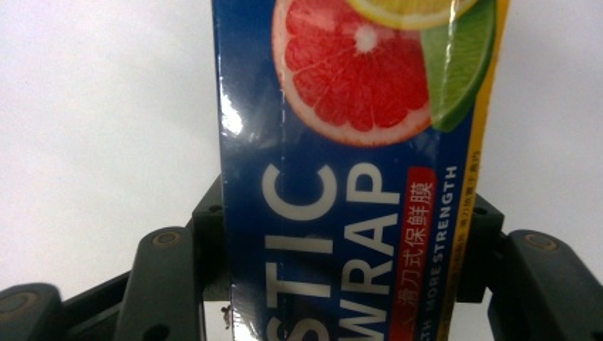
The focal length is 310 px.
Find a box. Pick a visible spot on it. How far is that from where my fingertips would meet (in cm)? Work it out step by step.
Where the fingertips would meet: at (325, 188), depth ≈ 11.2 cm
Box: at (356, 176), depth ≈ 5.5 cm
Ahead = object depth − fingertip depth = 5.5 − 11.2 = -5.7 cm
Right of the fingertips ≈ 0.1 cm
Down from the fingertips ≈ -0.5 cm
Distance = √(ahead² + right² + down²) = √((-5.7)² + 0.1² + (-0.5)²) = 5.7 cm
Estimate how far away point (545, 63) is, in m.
0.106
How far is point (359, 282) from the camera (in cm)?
6.0
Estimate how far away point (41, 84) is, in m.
0.112
